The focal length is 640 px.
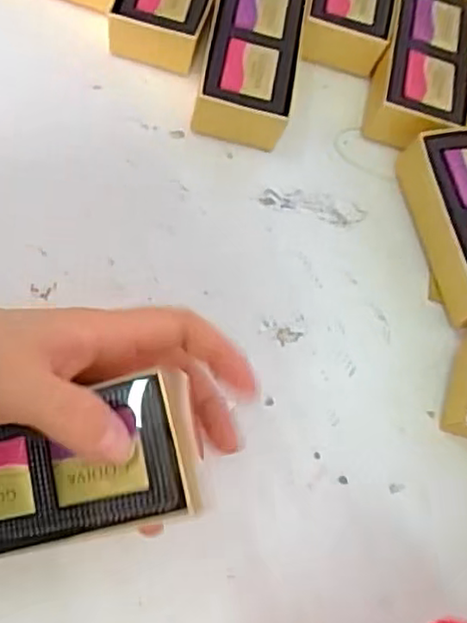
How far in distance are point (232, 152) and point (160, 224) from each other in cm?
6.9

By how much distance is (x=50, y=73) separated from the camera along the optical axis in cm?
42.1

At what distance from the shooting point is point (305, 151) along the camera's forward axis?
0.436 metres

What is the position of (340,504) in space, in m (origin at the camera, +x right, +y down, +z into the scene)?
(0.056, 0.103, 0.344)

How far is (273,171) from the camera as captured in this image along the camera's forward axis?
42.1cm

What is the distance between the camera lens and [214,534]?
0.319 metres

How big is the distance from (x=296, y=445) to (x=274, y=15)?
271 mm

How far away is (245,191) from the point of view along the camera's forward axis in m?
0.411

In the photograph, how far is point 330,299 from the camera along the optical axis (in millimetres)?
394

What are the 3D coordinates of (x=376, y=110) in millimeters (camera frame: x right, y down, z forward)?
(86, -123, 435)

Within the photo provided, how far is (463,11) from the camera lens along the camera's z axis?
480 mm

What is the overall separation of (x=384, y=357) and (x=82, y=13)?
297 mm

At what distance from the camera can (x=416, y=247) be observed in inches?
16.72

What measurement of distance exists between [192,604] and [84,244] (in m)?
0.207

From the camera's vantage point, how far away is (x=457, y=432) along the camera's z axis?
0.378 metres

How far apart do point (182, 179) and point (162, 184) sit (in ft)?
0.045

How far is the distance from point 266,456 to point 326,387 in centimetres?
5.4

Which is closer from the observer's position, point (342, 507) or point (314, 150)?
point (342, 507)

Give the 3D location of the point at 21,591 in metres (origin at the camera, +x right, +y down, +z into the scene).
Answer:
(-0.101, 0.134, 0.287)

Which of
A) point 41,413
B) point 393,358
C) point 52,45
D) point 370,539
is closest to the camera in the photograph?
point 41,413

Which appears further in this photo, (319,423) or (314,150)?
(314,150)

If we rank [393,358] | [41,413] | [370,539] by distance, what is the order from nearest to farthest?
[41,413] < [370,539] < [393,358]

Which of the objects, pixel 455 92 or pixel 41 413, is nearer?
pixel 41 413
